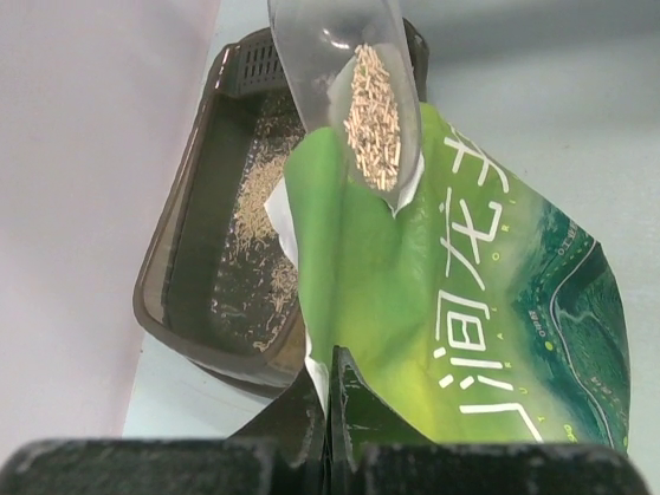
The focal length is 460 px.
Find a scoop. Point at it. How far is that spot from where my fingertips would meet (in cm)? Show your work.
Where the fingertips would meet: at (329, 342), depth ≈ 14.9 cm
Scoop: at (319, 34), depth ≈ 18.2 cm
Forward = object depth - fingertip depth = 18.2 - 14.9 = 3.3 cm
Right of the fingertips ≈ -0.4 cm
Down from the fingertips ≈ -11.8 cm
Straight-line distance = √(forward² + right² + down²) = √(3.3² + (-0.4)² + (-11.8)²) = 12.3 cm
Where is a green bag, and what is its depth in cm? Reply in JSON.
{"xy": [474, 306], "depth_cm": 20.3}
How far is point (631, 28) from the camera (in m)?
0.347
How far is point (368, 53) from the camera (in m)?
0.176
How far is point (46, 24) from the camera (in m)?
0.501
